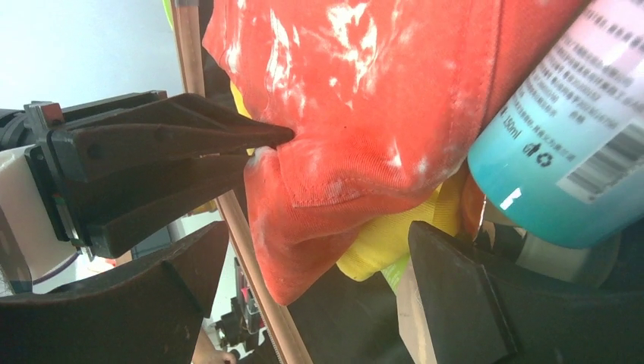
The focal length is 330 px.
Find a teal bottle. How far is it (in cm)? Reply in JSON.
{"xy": [561, 152], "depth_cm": 7.0}
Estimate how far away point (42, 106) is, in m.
0.14
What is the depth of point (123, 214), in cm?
16.4
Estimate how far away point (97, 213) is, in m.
0.16
